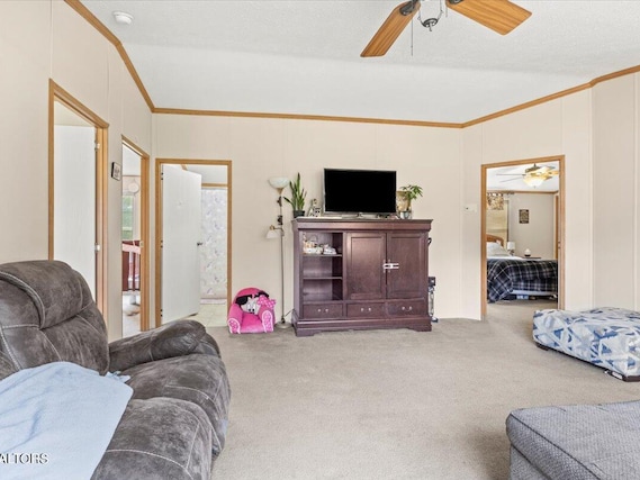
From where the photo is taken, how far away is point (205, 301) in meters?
6.02

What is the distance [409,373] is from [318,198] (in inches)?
94.3

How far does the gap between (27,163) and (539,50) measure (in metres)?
3.73

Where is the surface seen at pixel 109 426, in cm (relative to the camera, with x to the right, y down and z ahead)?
(-62, 55, 101)

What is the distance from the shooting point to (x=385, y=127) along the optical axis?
4699 millimetres

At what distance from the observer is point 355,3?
235 cm

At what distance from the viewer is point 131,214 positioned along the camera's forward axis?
6.79 meters

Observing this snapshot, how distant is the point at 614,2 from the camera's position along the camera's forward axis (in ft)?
7.82

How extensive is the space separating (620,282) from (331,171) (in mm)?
3149

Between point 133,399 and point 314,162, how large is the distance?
3615 mm

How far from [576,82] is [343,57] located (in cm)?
255

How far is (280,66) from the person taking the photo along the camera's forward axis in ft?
10.5

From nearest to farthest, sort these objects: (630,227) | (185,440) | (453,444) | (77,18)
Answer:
(185,440)
(453,444)
(77,18)
(630,227)

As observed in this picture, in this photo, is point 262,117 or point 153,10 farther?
point 262,117

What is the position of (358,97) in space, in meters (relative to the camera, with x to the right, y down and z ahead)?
(0.41, -1.57, 3.92)

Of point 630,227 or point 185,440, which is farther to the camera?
point 630,227

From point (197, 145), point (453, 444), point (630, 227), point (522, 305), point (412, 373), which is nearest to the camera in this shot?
point (453, 444)

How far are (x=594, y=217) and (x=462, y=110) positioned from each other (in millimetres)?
1846

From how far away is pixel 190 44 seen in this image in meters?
2.78

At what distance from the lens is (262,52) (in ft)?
9.61

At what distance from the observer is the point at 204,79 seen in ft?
11.1

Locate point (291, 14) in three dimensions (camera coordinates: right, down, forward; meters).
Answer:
(-0.20, -1.55, 2.43)

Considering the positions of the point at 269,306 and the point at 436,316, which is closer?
the point at 269,306
